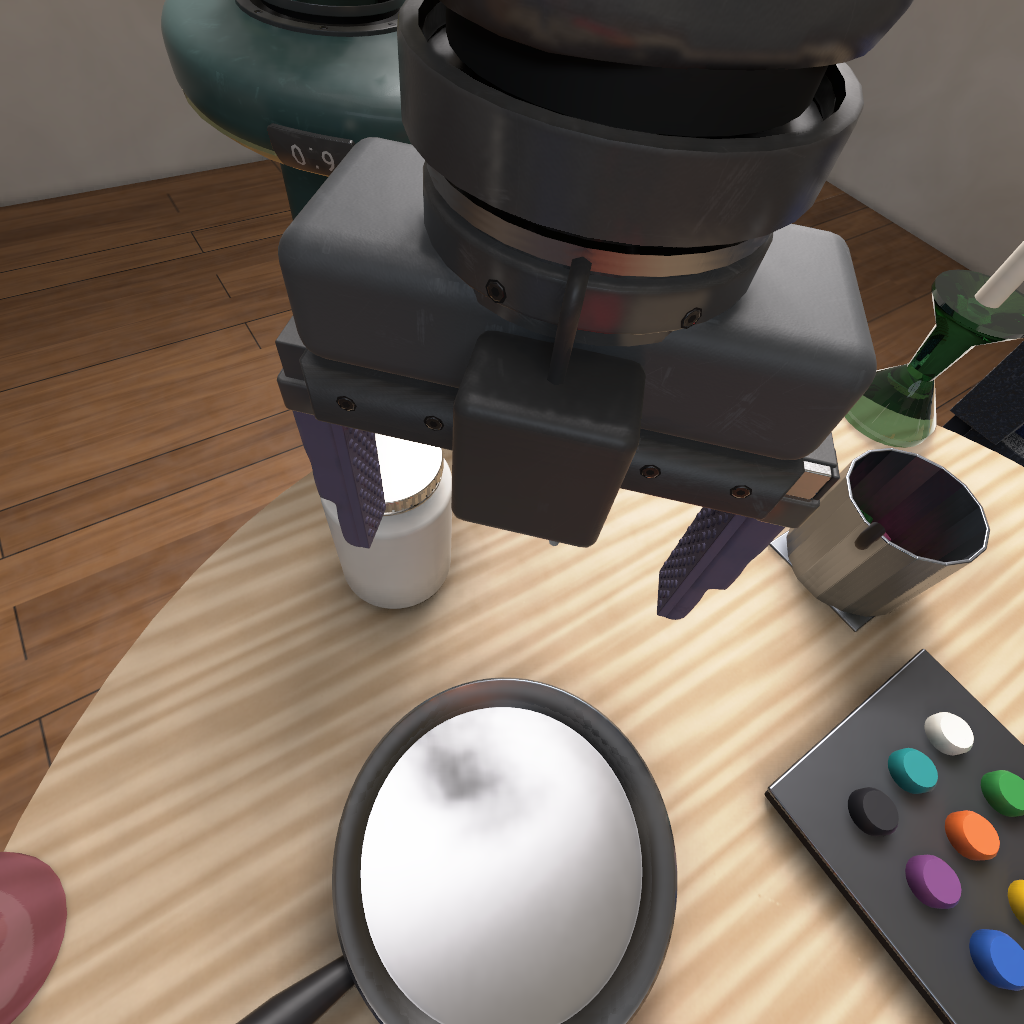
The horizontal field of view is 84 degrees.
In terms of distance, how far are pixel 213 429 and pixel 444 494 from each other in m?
1.324

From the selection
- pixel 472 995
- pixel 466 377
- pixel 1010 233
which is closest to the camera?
pixel 466 377

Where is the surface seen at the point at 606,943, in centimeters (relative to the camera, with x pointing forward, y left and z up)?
(33.4, -5.6, -25.5)

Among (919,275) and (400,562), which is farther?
(919,275)

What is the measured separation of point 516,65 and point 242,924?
41.9 cm

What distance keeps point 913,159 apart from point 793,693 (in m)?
2.812

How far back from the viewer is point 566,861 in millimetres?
355

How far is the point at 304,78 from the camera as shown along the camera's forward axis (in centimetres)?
36.8

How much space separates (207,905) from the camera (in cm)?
32.9

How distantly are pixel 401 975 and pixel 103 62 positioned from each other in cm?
250.1

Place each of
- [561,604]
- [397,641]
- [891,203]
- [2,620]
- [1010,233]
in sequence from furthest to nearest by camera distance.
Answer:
[891,203]
[1010,233]
[2,620]
[561,604]
[397,641]

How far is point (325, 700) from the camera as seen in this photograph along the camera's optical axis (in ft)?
1.307

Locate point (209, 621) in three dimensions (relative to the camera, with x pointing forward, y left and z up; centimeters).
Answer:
(42.1, 22.5, -8.2)

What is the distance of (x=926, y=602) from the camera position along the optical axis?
495mm

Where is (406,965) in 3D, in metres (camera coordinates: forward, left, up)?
(0.319, 0.060, -0.256)

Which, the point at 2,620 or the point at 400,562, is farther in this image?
the point at 2,620

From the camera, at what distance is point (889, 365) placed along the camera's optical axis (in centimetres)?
188.9

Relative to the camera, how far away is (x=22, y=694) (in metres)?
1.065

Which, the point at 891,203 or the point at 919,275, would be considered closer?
the point at 919,275

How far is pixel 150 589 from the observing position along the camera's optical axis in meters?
1.203

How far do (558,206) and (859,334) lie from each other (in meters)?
0.062

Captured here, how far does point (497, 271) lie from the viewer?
0.289ft

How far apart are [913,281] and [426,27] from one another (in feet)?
9.042
